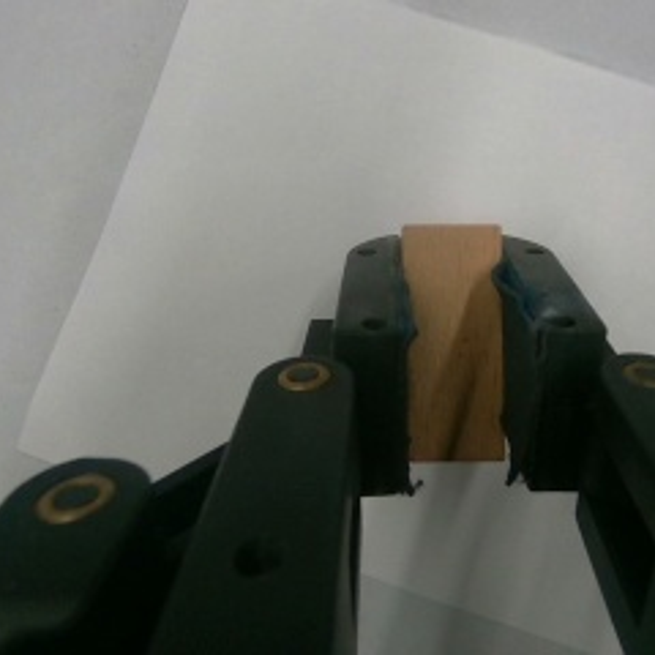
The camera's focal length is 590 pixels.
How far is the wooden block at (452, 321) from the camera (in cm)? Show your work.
Actual size ≈ 3.9 cm
Edges: (451, 227), (454, 459)
Size in pixels = √((454 - 451)² + (459 - 227)²) = 232 px
Depth = focal length · actual size / size in pixels = 590 · 3.9 / 232 = 9.9 cm
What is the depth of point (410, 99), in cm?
11.4
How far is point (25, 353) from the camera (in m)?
0.112
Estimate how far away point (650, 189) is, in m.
0.112
